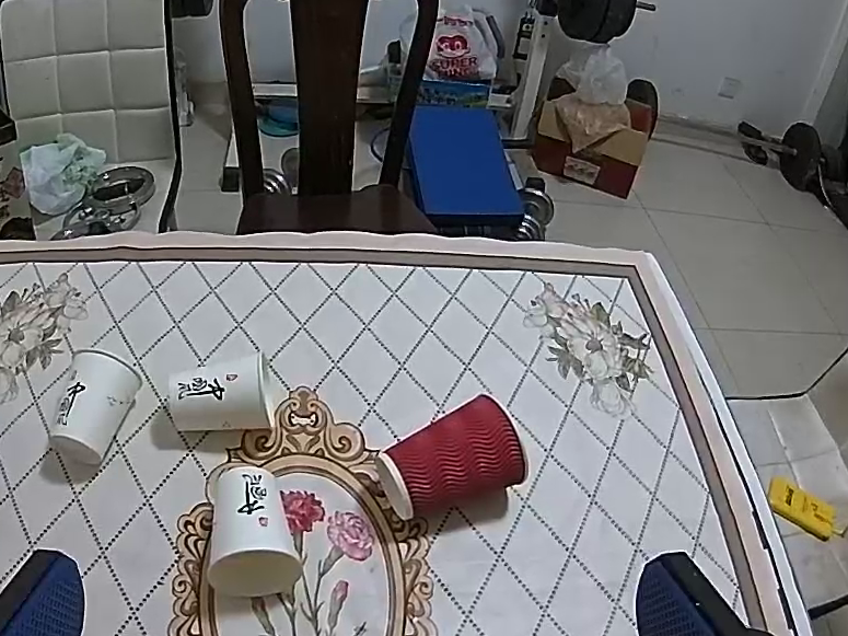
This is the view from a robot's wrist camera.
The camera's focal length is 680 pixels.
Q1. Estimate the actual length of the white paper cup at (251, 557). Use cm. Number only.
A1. 10.6

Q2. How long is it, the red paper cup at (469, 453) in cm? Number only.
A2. 12.2

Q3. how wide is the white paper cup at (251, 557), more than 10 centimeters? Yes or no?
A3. no

